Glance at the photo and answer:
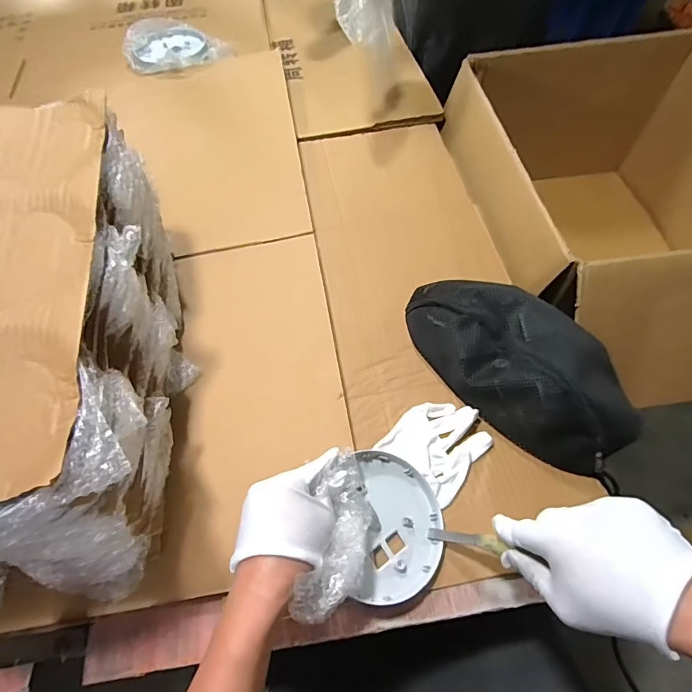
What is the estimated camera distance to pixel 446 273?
609 mm

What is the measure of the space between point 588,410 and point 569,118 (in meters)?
0.848

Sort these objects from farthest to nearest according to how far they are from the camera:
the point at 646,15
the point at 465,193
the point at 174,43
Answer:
1. the point at 646,15
2. the point at 174,43
3. the point at 465,193

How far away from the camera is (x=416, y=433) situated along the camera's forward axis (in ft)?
1.590

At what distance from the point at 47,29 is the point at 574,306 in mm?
1142

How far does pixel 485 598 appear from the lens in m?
0.413

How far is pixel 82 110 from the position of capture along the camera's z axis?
428mm

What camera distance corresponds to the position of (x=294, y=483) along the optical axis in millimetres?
373

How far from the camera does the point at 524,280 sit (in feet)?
1.966

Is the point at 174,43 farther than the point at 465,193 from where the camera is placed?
Yes

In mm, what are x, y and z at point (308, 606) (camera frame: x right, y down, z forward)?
(-30, 207, 340)

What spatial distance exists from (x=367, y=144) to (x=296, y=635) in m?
0.696

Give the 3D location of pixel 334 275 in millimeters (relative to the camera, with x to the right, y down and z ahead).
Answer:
(-17, -97, 601)

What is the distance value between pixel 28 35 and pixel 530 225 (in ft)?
3.469

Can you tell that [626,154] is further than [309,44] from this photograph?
Yes

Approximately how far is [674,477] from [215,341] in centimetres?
113.0

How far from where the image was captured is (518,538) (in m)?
0.343

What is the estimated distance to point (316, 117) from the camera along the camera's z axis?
0.764 m

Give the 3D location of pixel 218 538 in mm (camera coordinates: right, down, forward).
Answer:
(-127, 192, 426)

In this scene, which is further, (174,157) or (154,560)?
(174,157)

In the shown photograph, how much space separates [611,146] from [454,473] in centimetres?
91.0

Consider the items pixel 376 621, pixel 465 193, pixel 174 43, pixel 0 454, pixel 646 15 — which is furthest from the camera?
pixel 646 15

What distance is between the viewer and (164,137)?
704 mm
